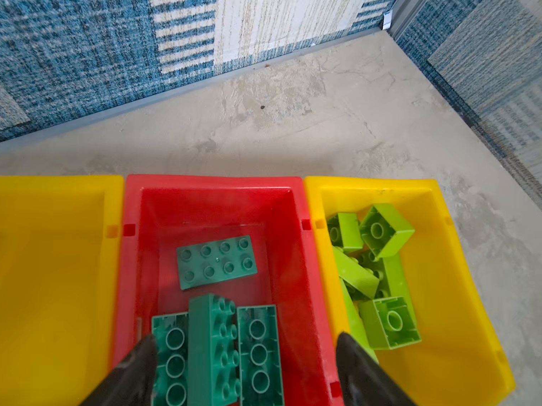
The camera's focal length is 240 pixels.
Input: Relative to my fingertips, how far to the side is the red bin @ (213, 207)? No need to be exact. Say it as you would aloud.
Output: One inch to the left.
Input: What translation, sideways and vertical only, points the jaws at the green brick @ (211, 352)? No need to be exact. Say it as you would aloud.
Output: One inch to the left, then two inches down.
Input: Would the gripper still be short of the red bin @ (213, 207) after advancing 1.7 inches in the direction it points? Return a boolean.
Output: True
